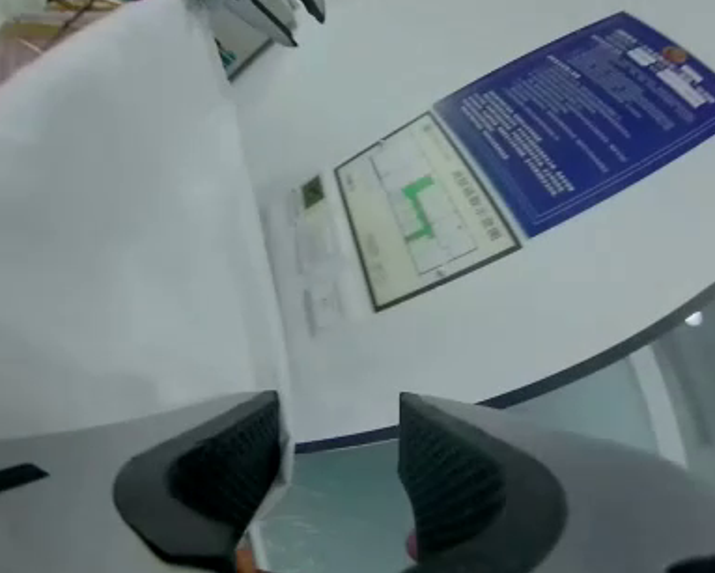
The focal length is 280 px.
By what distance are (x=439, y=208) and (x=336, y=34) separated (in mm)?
817

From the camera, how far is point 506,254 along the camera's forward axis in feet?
1.091

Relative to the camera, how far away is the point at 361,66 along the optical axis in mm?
597

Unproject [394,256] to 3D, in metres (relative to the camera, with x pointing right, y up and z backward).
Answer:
(0.055, 0.043, -0.411)

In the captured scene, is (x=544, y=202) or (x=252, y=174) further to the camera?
(x=252, y=174)

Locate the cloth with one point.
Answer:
(68, 221)

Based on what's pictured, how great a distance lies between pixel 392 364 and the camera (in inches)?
14.76

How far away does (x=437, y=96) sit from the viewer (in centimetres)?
44.7

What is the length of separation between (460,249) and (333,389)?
10.52 inches

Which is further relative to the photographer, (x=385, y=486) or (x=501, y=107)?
(x=385, y=486)

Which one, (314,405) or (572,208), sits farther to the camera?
(314,405)

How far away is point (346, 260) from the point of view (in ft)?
1.490

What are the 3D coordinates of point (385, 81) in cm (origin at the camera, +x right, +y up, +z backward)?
(6.9, 44.9, -53.0)

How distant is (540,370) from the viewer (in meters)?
0.288

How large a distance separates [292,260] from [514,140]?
42.1 centimetres

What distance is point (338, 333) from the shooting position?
0.428 m

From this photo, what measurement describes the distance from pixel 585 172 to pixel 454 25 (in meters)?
0.492

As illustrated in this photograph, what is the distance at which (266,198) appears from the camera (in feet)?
2.024
